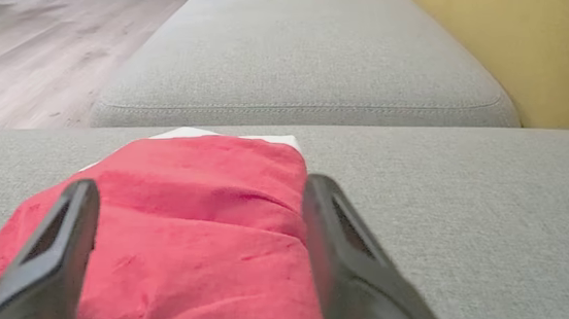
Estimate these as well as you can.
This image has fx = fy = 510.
Relative to the camera, the spot at pixel (127, 268) sits at a depth of 19.7 cm.
The extra depth of the spot at pixel (456, 167) over the spot at pixel (1, 203) is 7.2 cm.
The camera's distance to the spot at pixel (425, 74) is greater than its distance to the spot at pixel (475, 260) by 38.7 cm.
The distance between the lens and the spot at pixel (561, 176) is 39.9 cm.
